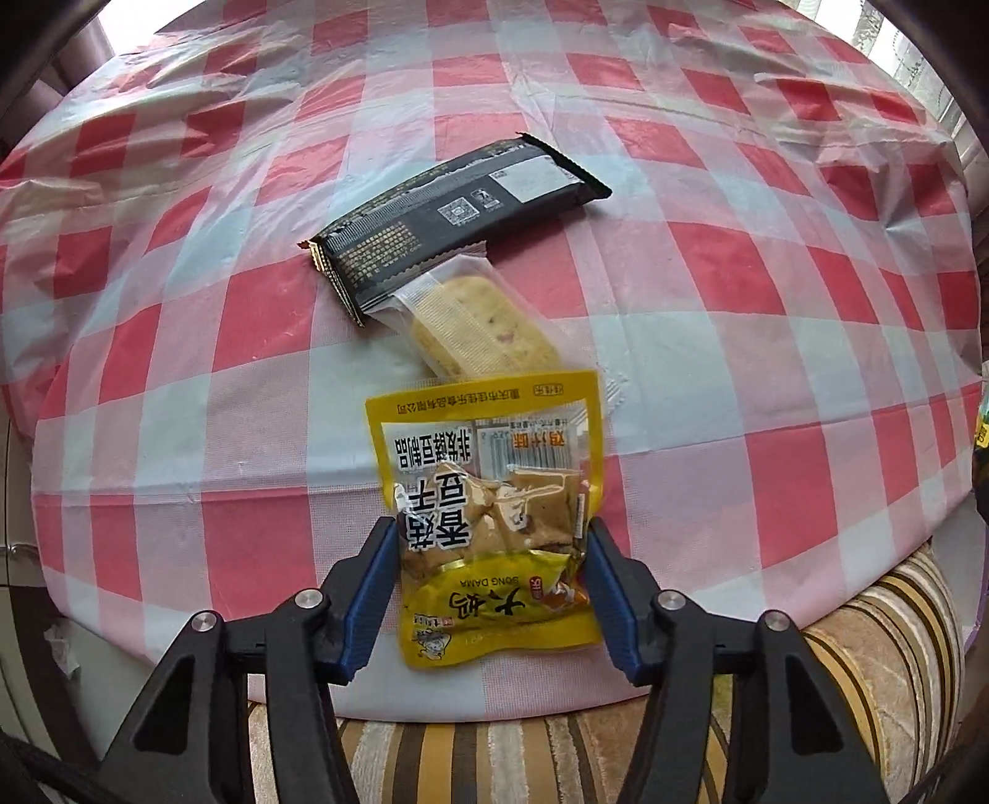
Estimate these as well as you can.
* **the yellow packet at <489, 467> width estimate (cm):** 6.0
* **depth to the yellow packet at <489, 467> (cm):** 11.1
